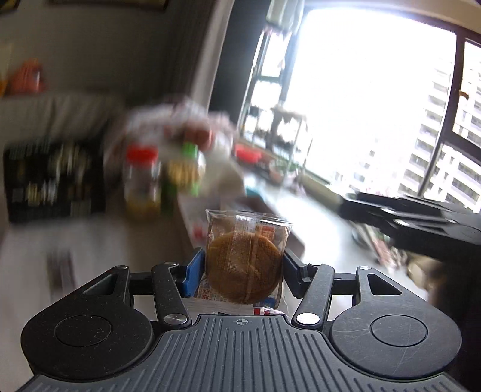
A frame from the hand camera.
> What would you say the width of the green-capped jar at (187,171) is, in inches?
3.2
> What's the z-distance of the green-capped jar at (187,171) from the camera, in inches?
18.2
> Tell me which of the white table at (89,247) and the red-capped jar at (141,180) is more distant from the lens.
red-capped jar
